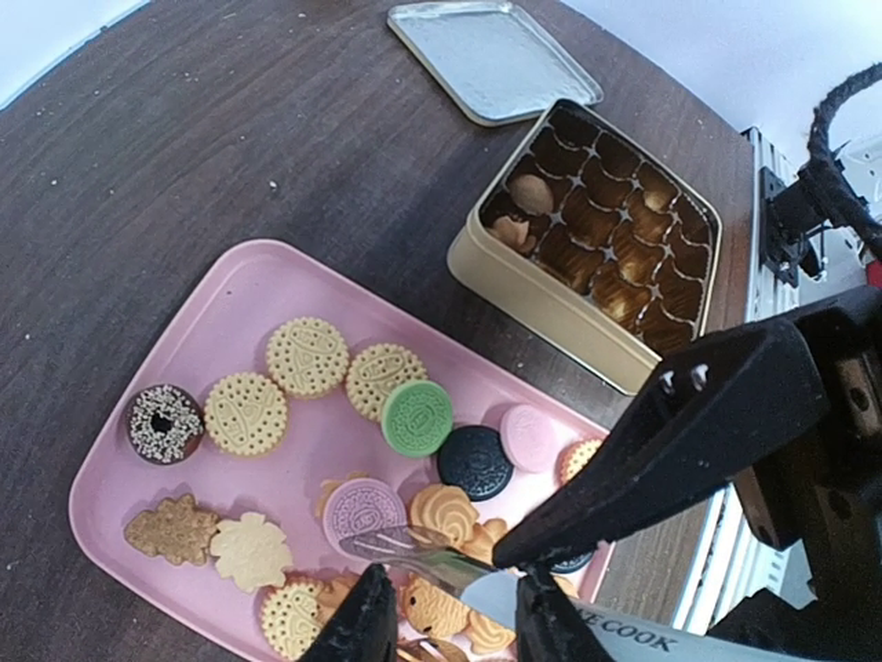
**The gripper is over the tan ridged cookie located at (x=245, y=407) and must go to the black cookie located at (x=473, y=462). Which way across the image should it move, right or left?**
right

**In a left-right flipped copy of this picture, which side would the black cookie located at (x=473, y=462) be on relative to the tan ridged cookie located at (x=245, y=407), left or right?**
left

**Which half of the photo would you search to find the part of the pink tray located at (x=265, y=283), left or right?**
left

